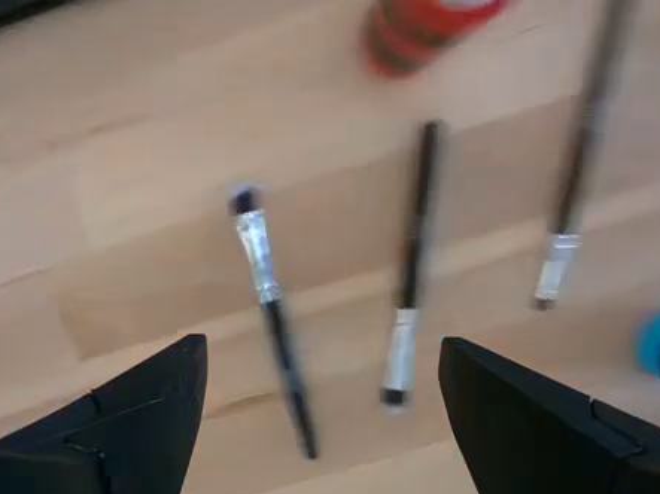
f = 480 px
**Which way is the dark-handled brush at pixel (245, 206) from the gripper, left or right?**
left

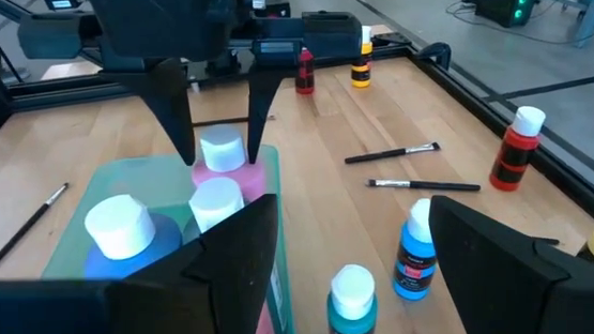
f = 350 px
**Which way is the blue bottle at pixel (415, 263) from the gripper, left or right?**
right

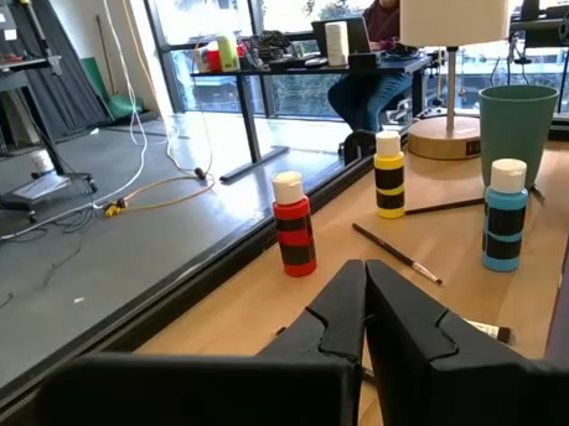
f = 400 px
**Which way is the yellow bottle at pixel (389, 172) from the gripper, left or right?**
right

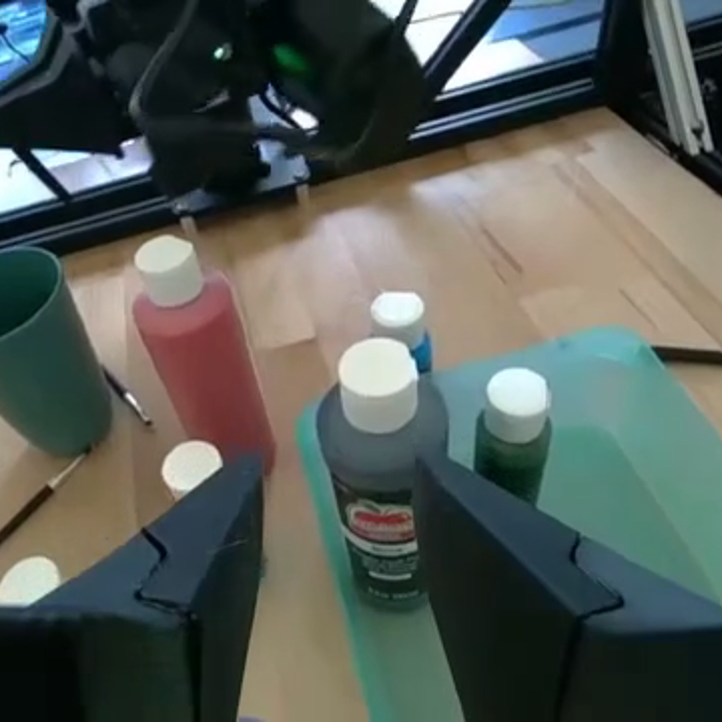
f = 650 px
**Which way is the tall salmon-pink bottle at pixel (183, 307) from the gripper, left or right?**
left

